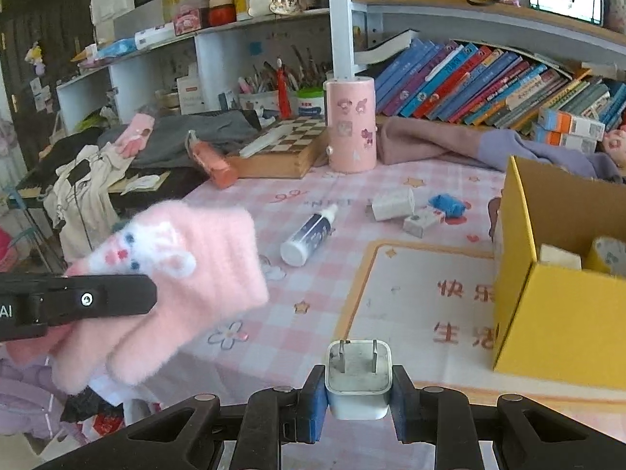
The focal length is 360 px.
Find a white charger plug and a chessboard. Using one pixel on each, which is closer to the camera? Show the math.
White charger plug: pixel (358, 370), depth ≈ 12.4 cm
Chessboard: pixel (291, 156), depth ≈ 56.4 cm
Depths: 12.4 < 56.4
Closer: white charger plug
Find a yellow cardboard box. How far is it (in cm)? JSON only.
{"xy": [591, 328], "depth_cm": 22.1}
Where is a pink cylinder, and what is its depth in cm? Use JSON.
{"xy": [350, 104], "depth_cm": 51.8}
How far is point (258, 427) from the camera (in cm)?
7.4
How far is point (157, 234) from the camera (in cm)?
14.7
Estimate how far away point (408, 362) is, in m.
0.30
